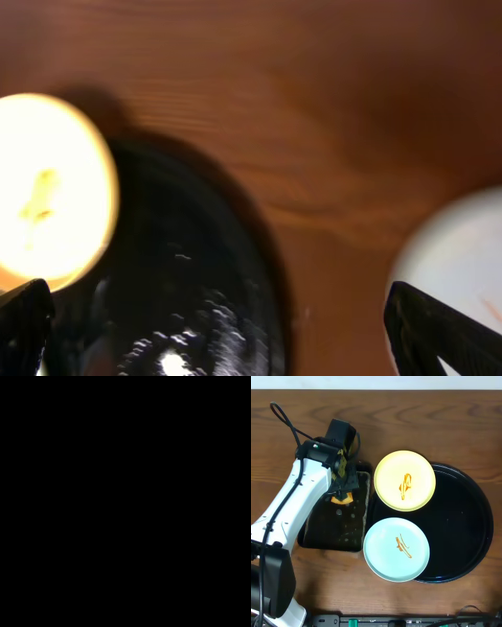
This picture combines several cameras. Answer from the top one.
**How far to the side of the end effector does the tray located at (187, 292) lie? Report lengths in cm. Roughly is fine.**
2 centimeters to the left, approximately.

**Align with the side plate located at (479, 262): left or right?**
My answer: right.

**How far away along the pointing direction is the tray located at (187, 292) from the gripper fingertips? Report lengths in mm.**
Approximately 149 millimeters.

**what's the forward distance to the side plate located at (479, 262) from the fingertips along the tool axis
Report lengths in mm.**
About 116 millimeters.

